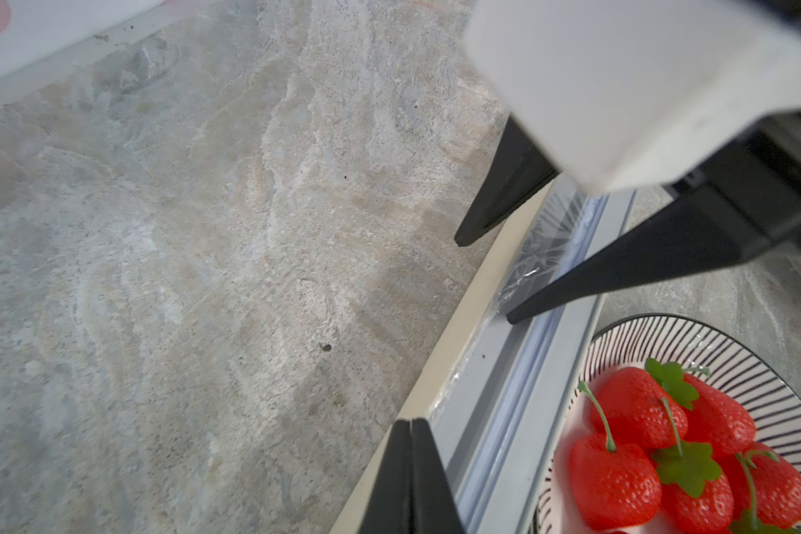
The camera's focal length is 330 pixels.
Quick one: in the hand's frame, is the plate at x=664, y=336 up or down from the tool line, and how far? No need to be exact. Down: 5 cm.
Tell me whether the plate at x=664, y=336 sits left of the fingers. No.
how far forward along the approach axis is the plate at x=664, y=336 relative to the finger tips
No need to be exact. About 9 cm.
